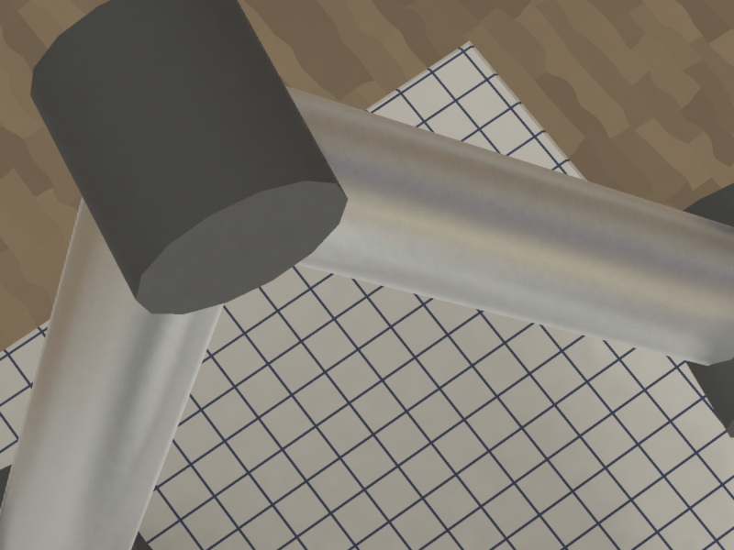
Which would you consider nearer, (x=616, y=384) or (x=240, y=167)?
(x=240, y=167)

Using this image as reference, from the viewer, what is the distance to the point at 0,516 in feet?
3.061

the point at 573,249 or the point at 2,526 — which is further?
the point at 2,526

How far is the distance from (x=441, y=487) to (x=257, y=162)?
1.376 feet

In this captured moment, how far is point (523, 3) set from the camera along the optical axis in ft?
6.301

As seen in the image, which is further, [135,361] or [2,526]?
[2,526]

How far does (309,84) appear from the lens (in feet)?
6.226

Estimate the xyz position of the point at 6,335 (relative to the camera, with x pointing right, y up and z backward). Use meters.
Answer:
(-0.247, -0.042, -1.828)

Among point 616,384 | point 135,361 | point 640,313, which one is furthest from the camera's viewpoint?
point 616,384

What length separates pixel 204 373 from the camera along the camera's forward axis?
110.3cm

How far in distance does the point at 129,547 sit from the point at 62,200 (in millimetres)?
954

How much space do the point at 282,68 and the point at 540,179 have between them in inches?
43.85

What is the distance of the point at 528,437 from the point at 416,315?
0.231ft

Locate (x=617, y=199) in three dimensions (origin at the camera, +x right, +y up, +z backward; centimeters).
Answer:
(7.8, 2.4, -83.2)

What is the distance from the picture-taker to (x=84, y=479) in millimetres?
850

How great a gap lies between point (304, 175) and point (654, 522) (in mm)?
429

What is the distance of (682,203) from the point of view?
186.0 cm

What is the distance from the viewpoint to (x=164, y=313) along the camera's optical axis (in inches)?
28.31

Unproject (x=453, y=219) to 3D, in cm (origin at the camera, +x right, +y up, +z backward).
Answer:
(2.5, 1.6, -76.3)

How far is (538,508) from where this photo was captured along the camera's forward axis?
1.079 m

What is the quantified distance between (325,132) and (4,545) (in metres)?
0.269

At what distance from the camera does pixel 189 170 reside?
682mm

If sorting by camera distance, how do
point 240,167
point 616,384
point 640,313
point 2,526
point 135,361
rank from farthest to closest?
point 616,384 > point 2,526 > point 640,313 > point 135,361 > point 240,167
